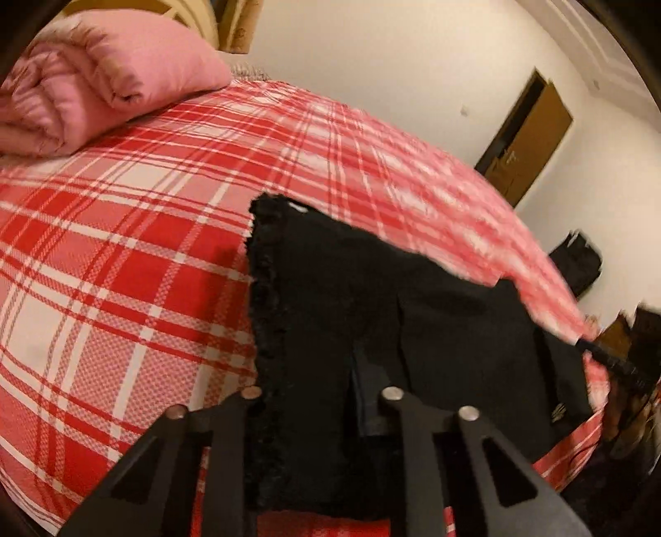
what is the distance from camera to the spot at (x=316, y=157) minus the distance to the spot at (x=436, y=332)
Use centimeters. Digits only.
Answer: 16.0
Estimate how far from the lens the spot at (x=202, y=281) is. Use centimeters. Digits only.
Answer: 14.1
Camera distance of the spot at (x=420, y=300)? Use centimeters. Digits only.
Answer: 19.9
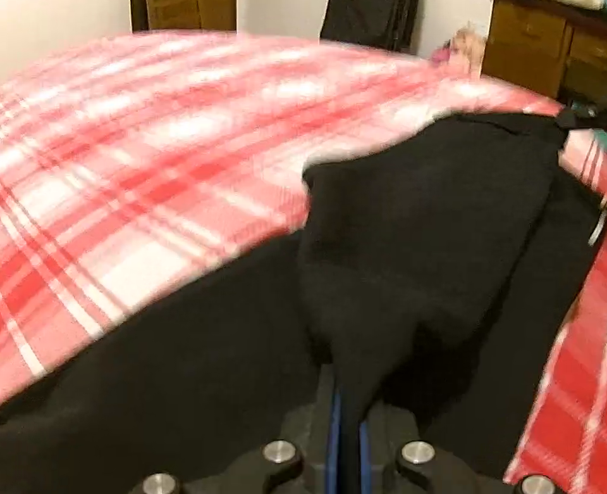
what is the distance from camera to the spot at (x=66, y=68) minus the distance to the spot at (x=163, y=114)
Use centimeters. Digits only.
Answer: 37.3
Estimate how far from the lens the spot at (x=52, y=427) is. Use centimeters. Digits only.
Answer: 11.8
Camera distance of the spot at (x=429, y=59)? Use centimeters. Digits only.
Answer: 194.6
